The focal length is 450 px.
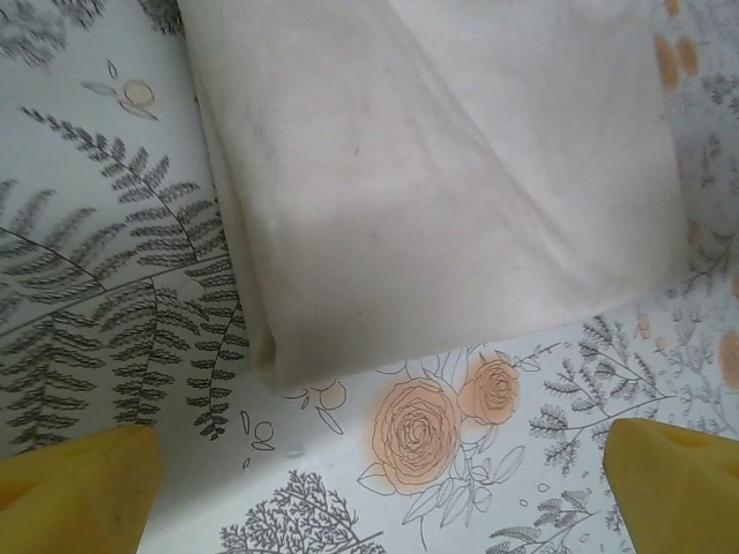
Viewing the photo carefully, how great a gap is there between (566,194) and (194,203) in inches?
6.90

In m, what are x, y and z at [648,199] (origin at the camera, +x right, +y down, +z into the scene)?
(0.162, -0.046, 0.262)

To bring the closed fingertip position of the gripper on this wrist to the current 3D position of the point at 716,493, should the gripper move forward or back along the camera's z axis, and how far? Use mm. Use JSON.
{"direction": "back", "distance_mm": 30}

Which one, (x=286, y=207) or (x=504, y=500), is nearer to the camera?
(x=286, y=207)

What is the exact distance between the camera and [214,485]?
12.6 centimetres

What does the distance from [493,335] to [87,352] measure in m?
0.13

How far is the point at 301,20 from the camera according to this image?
0.11m

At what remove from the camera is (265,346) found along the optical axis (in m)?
0.13

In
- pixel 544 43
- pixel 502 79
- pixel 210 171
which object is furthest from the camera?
pixel 544 43

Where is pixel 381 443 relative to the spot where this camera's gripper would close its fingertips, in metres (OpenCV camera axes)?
(0.001, 0.023, 0.061)

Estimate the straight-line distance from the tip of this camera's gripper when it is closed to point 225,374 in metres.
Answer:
0.06

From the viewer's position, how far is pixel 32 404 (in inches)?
4.22

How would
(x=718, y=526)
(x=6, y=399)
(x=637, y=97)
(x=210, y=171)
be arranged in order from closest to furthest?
(x=718, y=526) < (x=6, y=399) < (x=210, y=171) < (x=637, y=97)

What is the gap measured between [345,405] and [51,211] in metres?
0.10

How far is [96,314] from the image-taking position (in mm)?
116

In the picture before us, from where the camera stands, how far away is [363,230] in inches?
4.98

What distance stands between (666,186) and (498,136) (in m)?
0.15

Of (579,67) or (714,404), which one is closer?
(579,67)

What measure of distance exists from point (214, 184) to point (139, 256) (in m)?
0.03

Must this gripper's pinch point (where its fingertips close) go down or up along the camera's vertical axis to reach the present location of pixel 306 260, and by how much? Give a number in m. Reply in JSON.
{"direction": "up", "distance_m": 0.039}

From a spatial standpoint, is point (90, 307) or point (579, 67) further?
point (579, 67)

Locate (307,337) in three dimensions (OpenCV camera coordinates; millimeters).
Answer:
(-18, 16, 121)

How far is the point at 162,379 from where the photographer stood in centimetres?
12.2

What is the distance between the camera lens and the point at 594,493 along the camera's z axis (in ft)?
0.69

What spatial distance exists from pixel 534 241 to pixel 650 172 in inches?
5.28

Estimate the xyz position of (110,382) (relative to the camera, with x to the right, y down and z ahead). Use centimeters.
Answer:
(-6.8, 2.7, 11.6)

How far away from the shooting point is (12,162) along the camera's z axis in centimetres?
11.0
